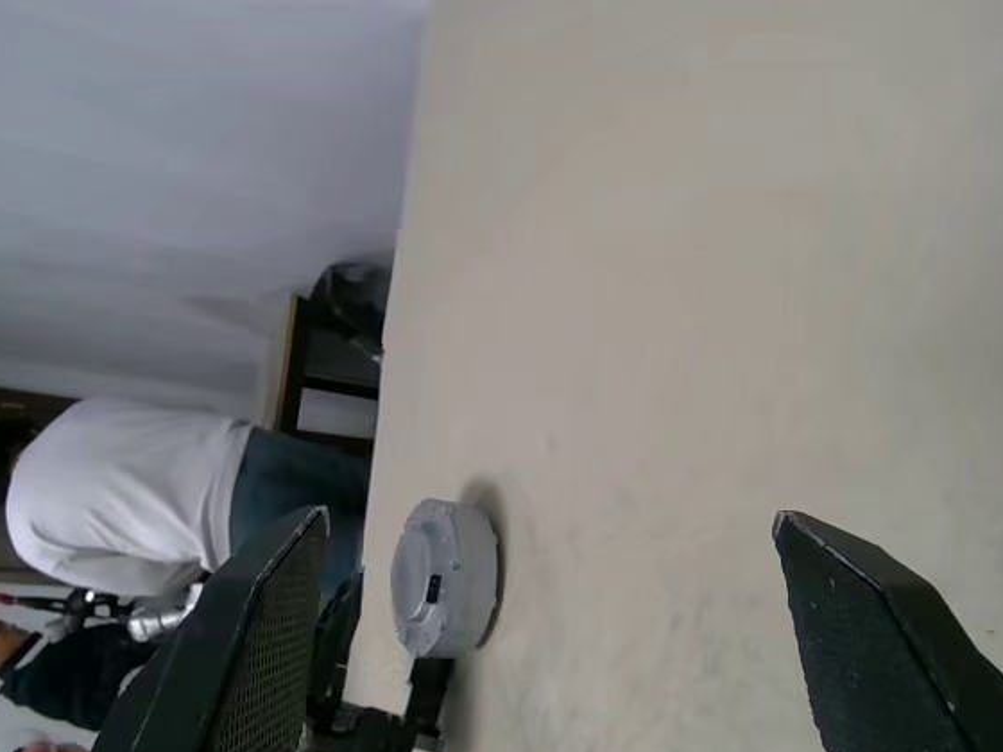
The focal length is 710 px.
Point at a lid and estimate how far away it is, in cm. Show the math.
Location: (445, 573)
Edge pixels: (446, 502), (446, 658)
Span in the image = 658 − 502 = 156 px
Real span ≈ 8.3 cm
Distance from the camera = focal length × real span / span in the image = 710 × 8.3 / 156 = 37.8 cm
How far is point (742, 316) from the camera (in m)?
0.226
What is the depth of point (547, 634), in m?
0.314
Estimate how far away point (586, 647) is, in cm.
28.2
